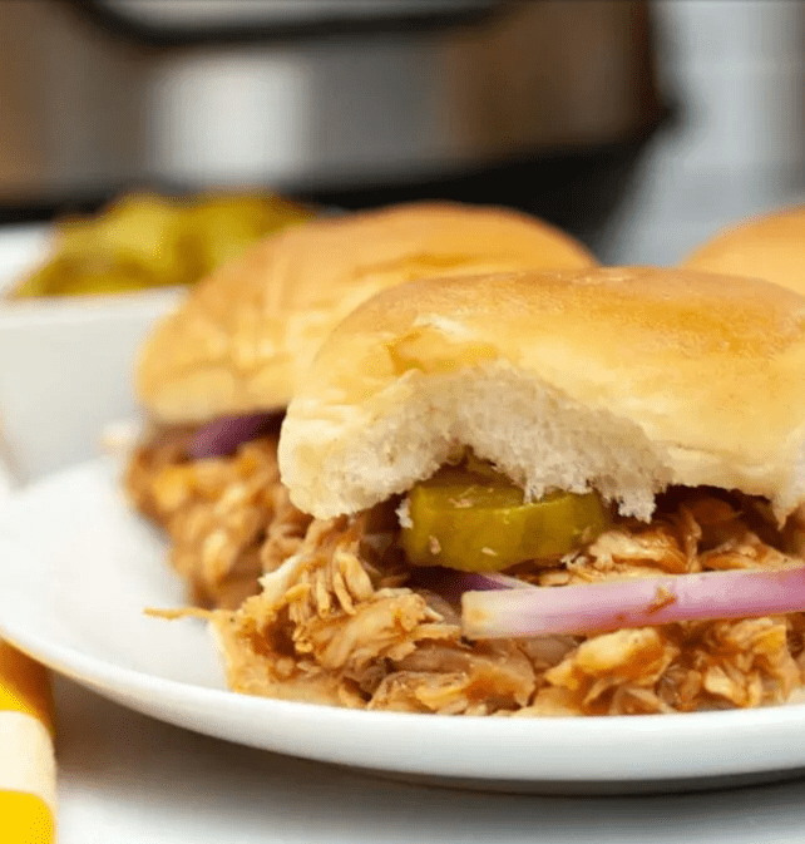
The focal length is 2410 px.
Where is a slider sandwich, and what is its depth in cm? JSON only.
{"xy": [266, 360], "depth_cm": 39.4}
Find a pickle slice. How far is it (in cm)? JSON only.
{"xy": [493, 523], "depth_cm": 29.9}
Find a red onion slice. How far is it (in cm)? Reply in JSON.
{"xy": [462, 581], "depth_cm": 30.6}
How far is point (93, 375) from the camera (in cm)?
47.8
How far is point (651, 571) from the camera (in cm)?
29.9
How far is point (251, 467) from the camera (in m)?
0.388
